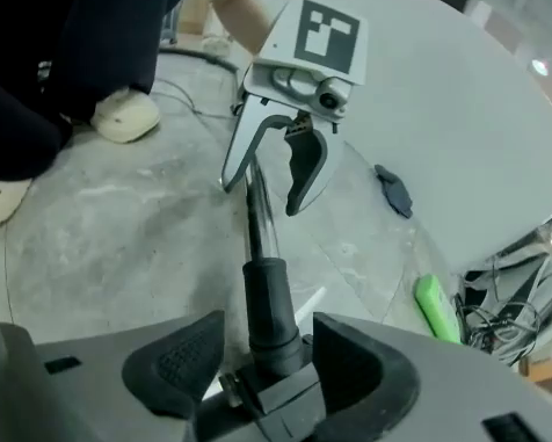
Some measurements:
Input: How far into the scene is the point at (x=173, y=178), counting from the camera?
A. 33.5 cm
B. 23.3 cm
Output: B. 23.3 cm
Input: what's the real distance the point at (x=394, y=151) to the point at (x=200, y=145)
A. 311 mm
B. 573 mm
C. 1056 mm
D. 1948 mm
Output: B. 573 mm
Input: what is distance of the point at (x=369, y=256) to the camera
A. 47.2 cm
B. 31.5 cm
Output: B. 31.5 cm
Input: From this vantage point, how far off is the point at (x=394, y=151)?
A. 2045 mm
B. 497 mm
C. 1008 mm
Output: B. 497 mm
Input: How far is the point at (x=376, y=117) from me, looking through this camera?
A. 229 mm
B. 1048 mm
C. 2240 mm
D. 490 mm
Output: D. 490 mm
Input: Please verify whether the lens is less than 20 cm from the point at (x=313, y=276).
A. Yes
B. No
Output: B. No
